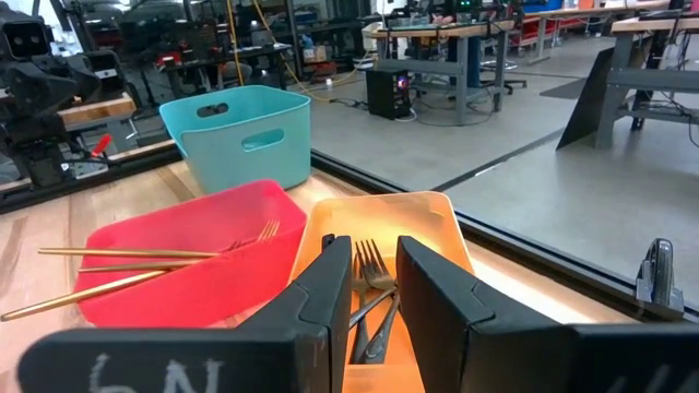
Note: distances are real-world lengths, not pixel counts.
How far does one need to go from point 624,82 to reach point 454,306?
2.872 m

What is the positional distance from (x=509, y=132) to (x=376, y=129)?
1059 millimetres

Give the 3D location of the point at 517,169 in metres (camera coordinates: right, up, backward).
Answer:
(1.063, 0.150, -2.214)

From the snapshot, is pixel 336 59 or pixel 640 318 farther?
pixel 336 59

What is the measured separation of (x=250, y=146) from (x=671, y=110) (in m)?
3.042

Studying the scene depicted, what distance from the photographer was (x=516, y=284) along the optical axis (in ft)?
0.957

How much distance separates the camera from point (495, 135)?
8.857ft

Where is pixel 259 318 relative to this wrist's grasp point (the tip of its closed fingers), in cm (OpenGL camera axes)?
(-2.6, -0.3, 4.8)

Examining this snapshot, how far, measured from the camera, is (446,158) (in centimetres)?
244.4

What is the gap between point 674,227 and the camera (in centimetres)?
160.0

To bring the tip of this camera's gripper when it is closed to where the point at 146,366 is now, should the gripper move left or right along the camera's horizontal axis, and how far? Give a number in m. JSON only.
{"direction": "left", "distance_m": 0.031}

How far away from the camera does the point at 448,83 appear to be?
3585mm

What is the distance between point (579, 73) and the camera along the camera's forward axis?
3.762 metres

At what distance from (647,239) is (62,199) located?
80.35 inches

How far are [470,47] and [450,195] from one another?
1773 mm

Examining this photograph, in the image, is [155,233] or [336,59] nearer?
[155,233]

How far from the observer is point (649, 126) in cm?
258.4

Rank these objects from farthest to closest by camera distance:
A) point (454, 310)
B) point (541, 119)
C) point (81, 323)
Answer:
point (541, 119), point (81, 323), point (454, 310)

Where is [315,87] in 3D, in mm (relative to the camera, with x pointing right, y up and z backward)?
(-402, 1315, -4417)

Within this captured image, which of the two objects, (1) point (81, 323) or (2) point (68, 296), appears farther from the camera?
(1) point (81, 323)

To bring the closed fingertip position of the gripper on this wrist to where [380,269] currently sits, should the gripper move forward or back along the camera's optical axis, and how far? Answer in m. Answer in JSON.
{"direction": "forward", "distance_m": 0.193}

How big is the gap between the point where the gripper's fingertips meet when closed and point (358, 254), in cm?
21.5

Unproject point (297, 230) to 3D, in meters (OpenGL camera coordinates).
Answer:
(-0.044, -0.033, -0.313)

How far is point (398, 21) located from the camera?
10.019 ft

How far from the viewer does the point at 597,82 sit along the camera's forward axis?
7.812 ft

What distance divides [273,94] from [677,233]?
189.8cm

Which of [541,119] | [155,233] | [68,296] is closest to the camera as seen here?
[68,296]
